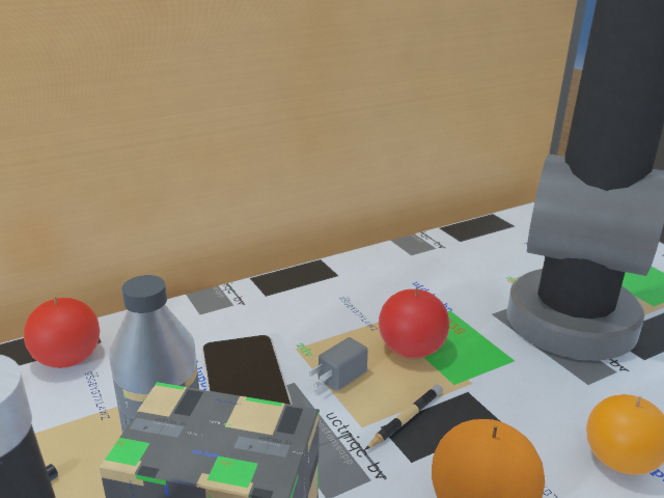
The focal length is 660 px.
The pen at column 405, row 416 and the spot at pixel column 640, row 53 are 38.1 cm apart.
The range from the camera to the charger at column 341, row 364 is 62.6 cm.
Of the spot at pixel column 491, row 471 and the spot at pixel column 640, row 53, the more distant from the viewpoint is the spot at pixel column 640, row 53.
The image puts the spot at pixel column 332, row 108 at a depth of 83.3 cm.
The pen at column 405, row 416 appears at a camera distance of 59.8 cm.
The depth of the spot at pixel column 589, row 104 is 62.6 cm.
